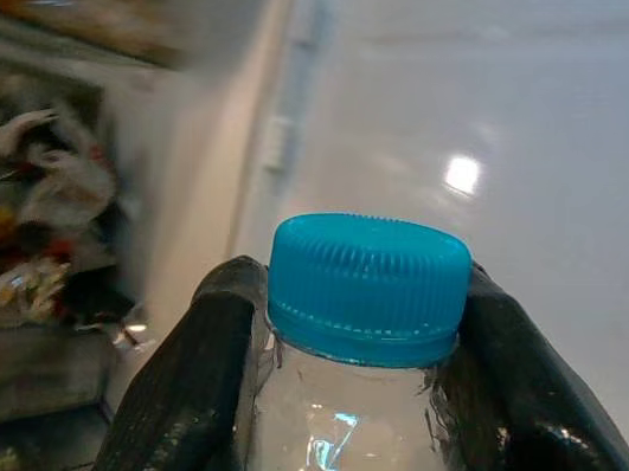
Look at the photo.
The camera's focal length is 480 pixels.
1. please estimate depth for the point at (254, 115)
36.3cm.
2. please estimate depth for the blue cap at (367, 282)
6.4cm.
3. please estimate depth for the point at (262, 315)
7.2cm.
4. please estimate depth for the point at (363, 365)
6.6cm.
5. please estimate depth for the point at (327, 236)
6.9cm.
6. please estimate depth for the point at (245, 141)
37.0cm.
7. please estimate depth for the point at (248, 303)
7.0cm.
